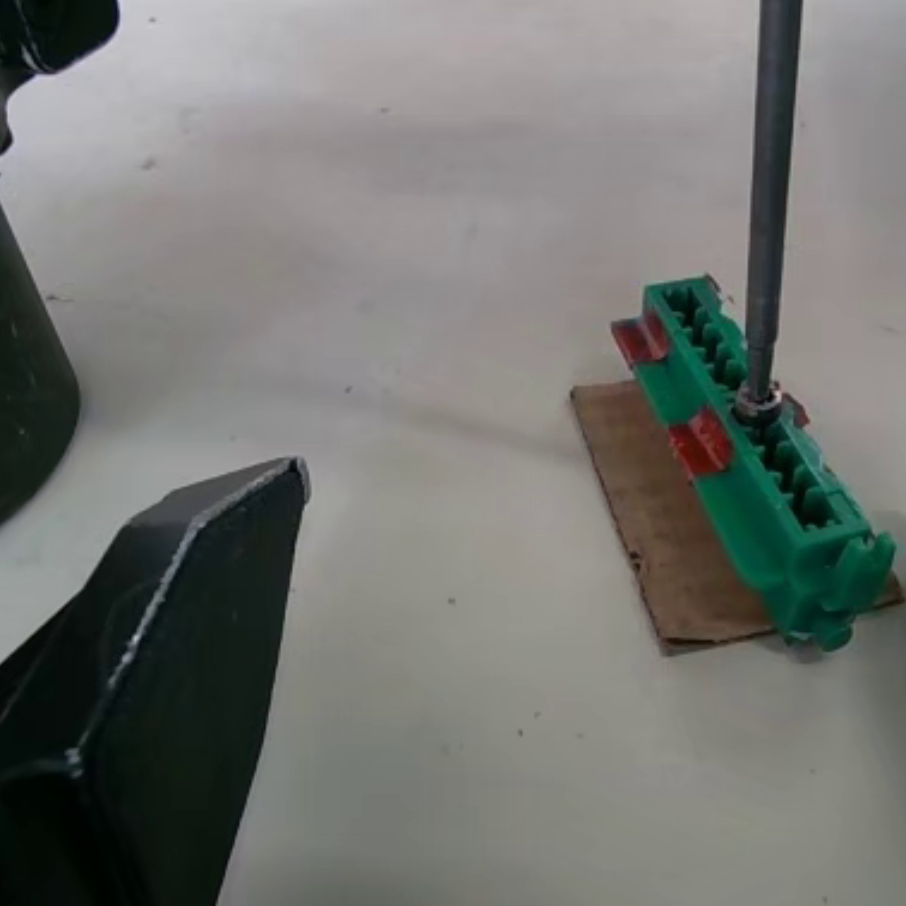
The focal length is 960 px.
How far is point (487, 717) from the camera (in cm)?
9.1
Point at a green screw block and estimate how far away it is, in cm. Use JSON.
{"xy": [801, 542], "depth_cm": 8.8}
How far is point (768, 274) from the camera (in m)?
0.101
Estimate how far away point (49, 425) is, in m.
0.107
